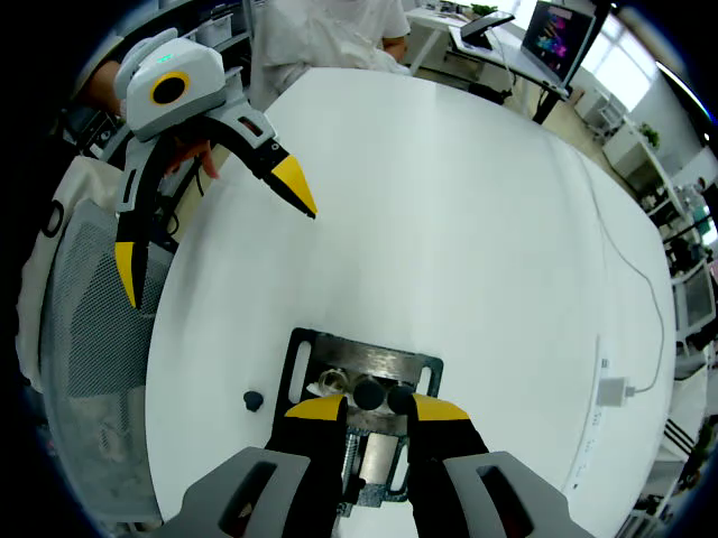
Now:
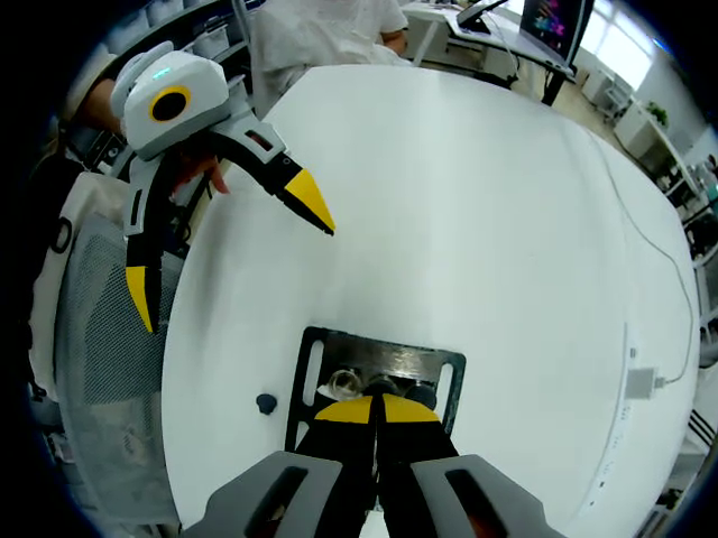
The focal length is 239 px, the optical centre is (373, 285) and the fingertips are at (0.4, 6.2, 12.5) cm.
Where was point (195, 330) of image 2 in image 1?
[181, 321]
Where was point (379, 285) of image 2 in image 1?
[364, 288]
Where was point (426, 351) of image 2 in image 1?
[408, 354]
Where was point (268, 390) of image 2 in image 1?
[255, 388]
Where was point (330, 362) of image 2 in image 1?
[318, 362]
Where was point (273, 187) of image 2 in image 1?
[260, 171]
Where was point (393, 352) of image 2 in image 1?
[377, 354]
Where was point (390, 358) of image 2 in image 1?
[375, 359]
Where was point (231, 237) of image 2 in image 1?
[217, 227]
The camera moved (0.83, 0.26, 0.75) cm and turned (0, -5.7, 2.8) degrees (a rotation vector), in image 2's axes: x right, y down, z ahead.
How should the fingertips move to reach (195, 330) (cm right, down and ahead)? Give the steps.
In image 1: (181, 321)
Lens distortion: too large to triangulate
Depth ≈ 20.2 cm
Right of the camera ≈ -19.1 cm
Down from the camera ≈ 4.8 cm
From the fingertips = (right, down, depth) - fingertips = (-19.1, 4.8, 20.2) - (0.4, 6.2, 12.5) = (-19.5, -1.4, 7.7) cm
Would closing now pinch that exact spot? no
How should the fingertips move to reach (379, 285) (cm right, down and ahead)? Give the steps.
In image 1: (364, 288)
Lens distortion: small
With the camera's turn undone = (364, 288) rotated by (0, 5.7, -2.8) degrees = (388, 288)
Parallax in x = 388 - 379 = 9 px, too small to triangulate
Depth ≈ 20.6 cm
Right of the camera = (x - centre x) × depth / focal length = (379 - 373) × 20.6 / 239 = 0.5 cm
Down from the camera = (y - centre y) × depth / focal length = (285 - 285) × 20.6 / 239 = 0.0 cm
From the fingertips = (right, down, depth) - fingertips = (0.5, 0.0, 20.6) - (0.4, 6.2, 12.5) = (0.1, -6.2, 8.1) cm
Would closing now pinch that exact spot? no
